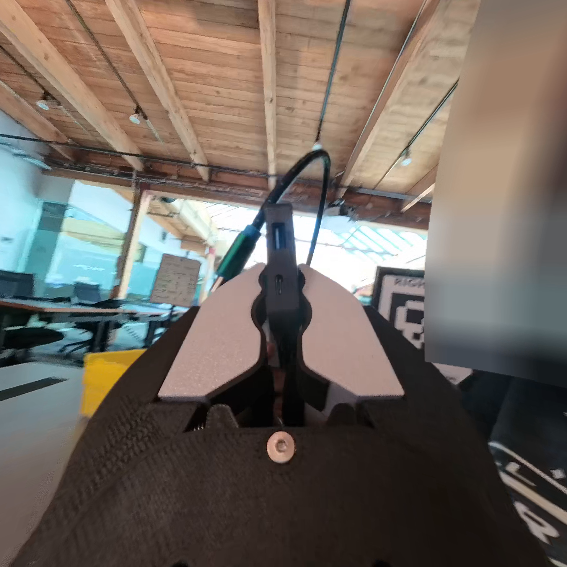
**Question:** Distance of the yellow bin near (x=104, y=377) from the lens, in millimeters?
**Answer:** ~417 millimeters.

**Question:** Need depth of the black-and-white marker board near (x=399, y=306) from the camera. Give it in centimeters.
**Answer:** ~59.5 centimeters.

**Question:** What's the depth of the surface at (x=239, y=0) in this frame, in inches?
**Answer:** ~78.1 inches.

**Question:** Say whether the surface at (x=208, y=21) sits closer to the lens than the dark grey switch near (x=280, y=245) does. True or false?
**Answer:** False.

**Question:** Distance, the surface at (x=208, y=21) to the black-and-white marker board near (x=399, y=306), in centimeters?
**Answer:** ~305.7 centimeters.

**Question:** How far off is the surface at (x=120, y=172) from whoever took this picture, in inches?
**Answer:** ~176.5 inches.

